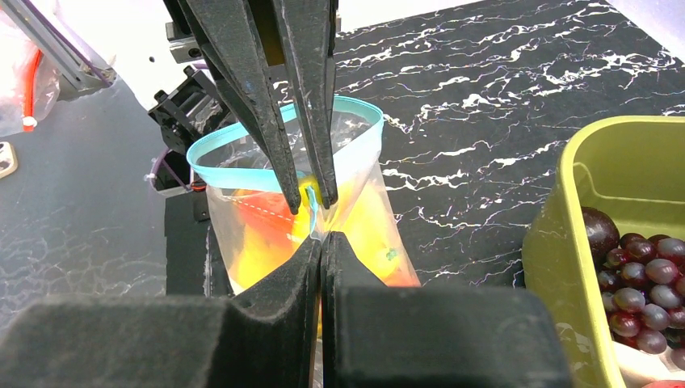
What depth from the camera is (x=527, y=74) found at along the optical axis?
0.573 metres

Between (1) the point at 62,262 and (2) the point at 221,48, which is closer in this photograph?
(2) the point at 221,48

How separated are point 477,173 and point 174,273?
0.418 m

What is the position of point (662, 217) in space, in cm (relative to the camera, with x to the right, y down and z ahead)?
(35.3, 2.2, 38.2)

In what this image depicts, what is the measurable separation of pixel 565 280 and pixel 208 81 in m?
0.412

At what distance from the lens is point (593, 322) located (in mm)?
213

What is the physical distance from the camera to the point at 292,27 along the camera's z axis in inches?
4.41

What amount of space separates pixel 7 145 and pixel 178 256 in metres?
0.409

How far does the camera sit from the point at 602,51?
0.587 metres

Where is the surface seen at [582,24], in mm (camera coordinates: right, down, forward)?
(435, -314, 629)

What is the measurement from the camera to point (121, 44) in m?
0.356

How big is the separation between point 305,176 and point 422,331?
0.367 ft

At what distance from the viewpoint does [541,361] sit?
0.030m

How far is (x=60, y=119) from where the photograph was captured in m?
0.626

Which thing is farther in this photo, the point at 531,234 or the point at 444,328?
the point at 531,234

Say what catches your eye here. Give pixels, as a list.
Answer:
- zip-top bag (355,162)

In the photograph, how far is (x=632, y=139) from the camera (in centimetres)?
30.5

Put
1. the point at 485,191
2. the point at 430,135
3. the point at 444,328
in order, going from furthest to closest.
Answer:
1. the point at 430,135
2. the point at 485,191
3. the point at 444,328
